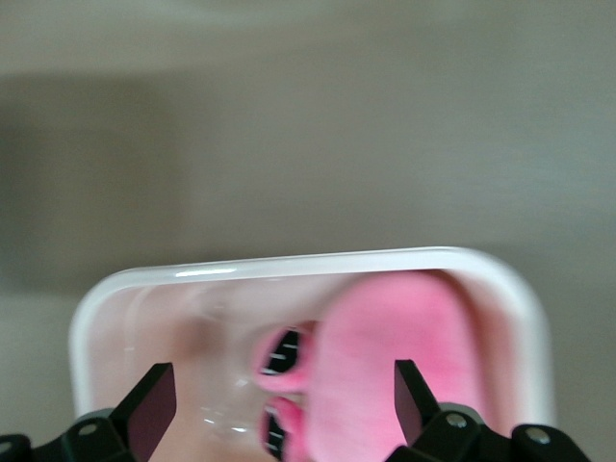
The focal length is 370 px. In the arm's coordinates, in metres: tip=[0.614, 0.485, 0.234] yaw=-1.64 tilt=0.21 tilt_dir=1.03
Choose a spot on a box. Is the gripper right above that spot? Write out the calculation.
Box: at (288, 265)
Where the gripper would land: (337, 287)
Gap right in the image ~ -0.021 m
Gap up in the image ~ 0.035 m
Image right, in the arm's axes = (cos(yaw), sin(yaw)) = (cos(-1.64), sin(-1.64)) = (-0.069, -0.998)
Image up, in the arm's axes = (-sin(yaw), cos(yaw)) = (0.998, -0.069)
Move = gap right * image right + gap up * image up = -0.021 * (-0.069, -0.998) + 0.035 * (0.998, -0.069) = (0.036, 0.019) m
Target = tip + move = (0.614, 0.485) + (0.036, 0.019) = (0.650, 0.504) m
Length of the move = sqrt(0.036**2 + 0.019**2) = 0.041 m
Lined up (within 0.02 m)? 0.041 >= 0.02, so no
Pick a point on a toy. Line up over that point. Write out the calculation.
Toy: at (375, 356)
Where the gripper would land: (337, 287)
Gap right in the image ~ 0.038 m
Gap up in the image ~ -0.036 m
Image right, in the arm's axes = (cos(yaw), sin(yaw)) = (cos(-1.64), sin(-1.64)) = (-0.069, -0.998)
Image up, in the arm's axes = (-sin(yaw), cos(yaw)) = (0.998, -0.069)
Move = gap right * image right + gap up * image up = 0.038 * (-0.069, -0.998) + (-0.036) * (0.998, -0.069) = (-0.039, -0.035) m
Target = tip + move = (0.614, 0.485) + (-0.039, -0.035) = (0.575, 0.450) m
Length of the move = sqrt((-0.039)**2 + (-0.035)**2) = 0.052 m
Lined up before the move (within 0.02 m)? 0.052 >= 0.02, so no
